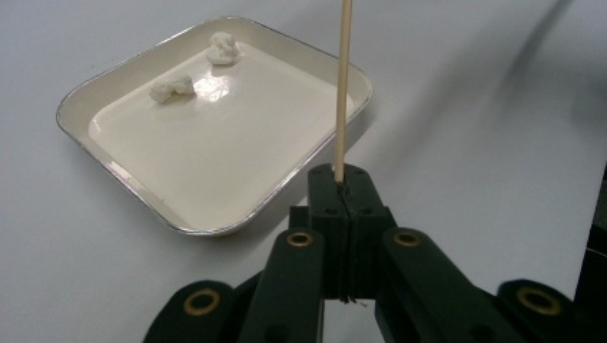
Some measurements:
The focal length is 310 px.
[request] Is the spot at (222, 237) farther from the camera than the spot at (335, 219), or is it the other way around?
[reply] the spot at (222, 237)
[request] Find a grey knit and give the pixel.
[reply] grey knit not found
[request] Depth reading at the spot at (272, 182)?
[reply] 0.171 m
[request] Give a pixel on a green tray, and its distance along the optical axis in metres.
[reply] not in frame
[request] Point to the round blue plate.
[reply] not in view
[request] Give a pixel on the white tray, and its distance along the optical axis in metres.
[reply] (108, 167), 0.156 m
